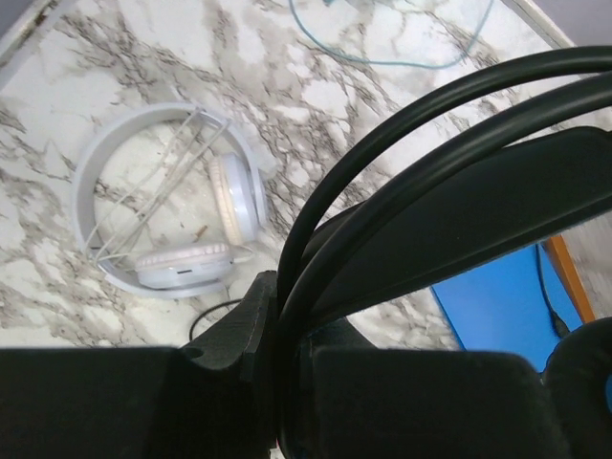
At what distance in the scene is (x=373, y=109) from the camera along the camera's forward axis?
447mm

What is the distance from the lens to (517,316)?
18.82 inches

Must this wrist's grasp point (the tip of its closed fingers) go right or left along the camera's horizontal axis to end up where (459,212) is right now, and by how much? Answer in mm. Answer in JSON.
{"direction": "right", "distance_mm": 42}

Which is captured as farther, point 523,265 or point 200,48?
point 523,265

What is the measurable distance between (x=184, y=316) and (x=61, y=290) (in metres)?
0.13

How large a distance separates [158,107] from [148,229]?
127mm

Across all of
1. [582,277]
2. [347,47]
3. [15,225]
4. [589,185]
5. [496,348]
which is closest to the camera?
[589,185]

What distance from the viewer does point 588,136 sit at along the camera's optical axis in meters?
0.09

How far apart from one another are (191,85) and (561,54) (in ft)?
1.28

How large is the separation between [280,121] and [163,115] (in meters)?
0.12

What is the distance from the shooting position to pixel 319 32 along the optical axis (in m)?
0.43

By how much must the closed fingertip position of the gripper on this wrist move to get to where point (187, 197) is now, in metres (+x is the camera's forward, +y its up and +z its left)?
(0.259, 0.059, 0.126)

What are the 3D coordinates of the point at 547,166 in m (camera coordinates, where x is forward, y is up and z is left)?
(0.088, 0.016, -0.056)

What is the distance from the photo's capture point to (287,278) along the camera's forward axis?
0.357 feet

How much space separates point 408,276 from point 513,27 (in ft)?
1.79

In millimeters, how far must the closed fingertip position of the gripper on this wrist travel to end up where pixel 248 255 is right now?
246

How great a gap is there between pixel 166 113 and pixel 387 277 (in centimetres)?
35.9

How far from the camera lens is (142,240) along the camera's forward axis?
1.312ft

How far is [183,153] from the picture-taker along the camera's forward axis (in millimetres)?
405

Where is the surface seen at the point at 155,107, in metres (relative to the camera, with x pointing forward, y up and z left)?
(0.366, 0.124, 0.151)

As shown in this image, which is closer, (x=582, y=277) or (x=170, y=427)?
(x=170, y=427)

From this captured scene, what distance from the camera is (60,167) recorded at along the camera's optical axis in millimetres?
382

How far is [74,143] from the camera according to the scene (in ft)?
1.26

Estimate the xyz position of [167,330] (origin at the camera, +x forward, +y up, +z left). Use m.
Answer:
(0.408, -0.105, 0.154)

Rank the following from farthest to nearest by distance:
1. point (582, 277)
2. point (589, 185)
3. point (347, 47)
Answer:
point (582, 277) > point (347, 47) > point (589, 185)

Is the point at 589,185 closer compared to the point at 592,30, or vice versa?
the point at 589,185

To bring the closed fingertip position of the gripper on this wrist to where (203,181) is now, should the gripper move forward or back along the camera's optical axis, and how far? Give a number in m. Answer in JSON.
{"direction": "forward", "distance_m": 0.261}
